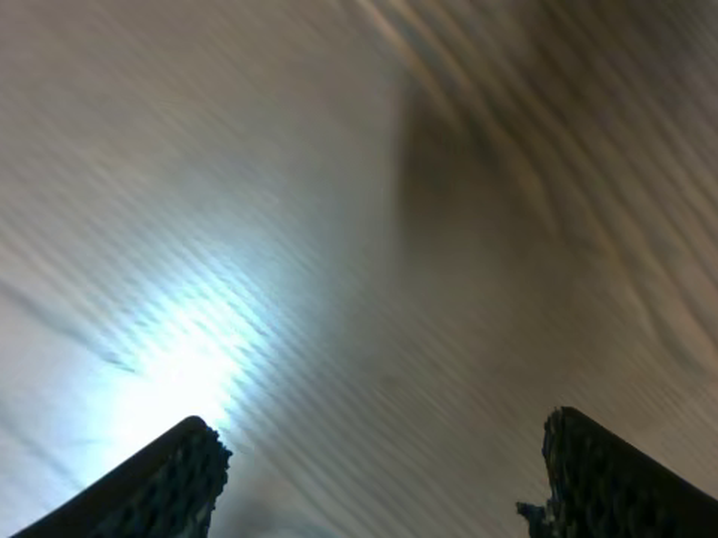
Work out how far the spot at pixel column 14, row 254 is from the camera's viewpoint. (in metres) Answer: ~0.219 m
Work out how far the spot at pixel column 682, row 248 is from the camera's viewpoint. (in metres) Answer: ~0.223 m
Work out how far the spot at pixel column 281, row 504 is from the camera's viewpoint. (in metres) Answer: ~0.244 m
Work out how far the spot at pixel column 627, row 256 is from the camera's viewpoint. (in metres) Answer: ~0.223 m
